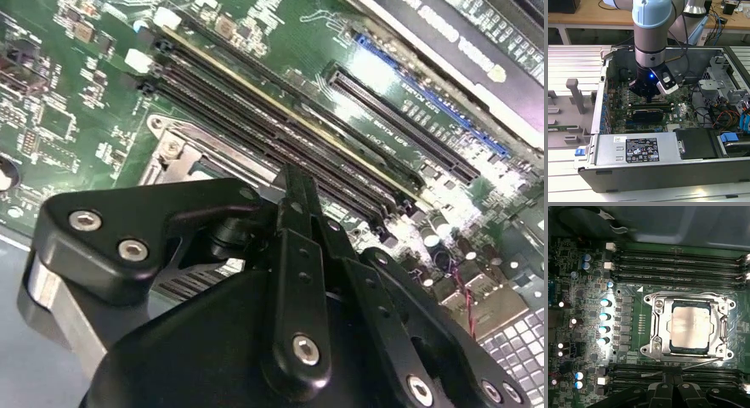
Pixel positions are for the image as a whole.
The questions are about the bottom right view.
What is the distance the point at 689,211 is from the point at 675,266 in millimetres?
62

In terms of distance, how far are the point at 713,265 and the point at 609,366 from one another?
0.16 m

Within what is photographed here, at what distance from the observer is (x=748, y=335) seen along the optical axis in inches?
7.26

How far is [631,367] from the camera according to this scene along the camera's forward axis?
0.18 m

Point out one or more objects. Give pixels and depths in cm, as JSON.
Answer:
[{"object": "cpu", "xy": [690, 327], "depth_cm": 17.9}]

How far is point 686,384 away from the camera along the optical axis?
113 millimetres

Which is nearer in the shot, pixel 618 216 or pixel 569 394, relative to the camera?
pixel 618 216

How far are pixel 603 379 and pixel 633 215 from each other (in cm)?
15.8

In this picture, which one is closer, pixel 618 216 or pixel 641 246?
pixel 618 216

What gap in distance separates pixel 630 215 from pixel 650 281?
68 millimetres

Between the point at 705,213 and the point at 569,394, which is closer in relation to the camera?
the point at 705,213

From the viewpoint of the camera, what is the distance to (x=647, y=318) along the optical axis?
0.621 ft

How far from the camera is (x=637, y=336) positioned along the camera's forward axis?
0.19 m

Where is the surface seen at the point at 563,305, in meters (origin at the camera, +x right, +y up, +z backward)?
(-0.089, 0.001, -0.182)

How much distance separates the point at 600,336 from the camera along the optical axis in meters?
0.19

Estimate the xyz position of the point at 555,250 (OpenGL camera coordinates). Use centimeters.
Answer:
(-10.5, 6.3, -19.8)

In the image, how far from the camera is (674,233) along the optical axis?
177 mm

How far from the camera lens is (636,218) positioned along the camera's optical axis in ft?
0.52
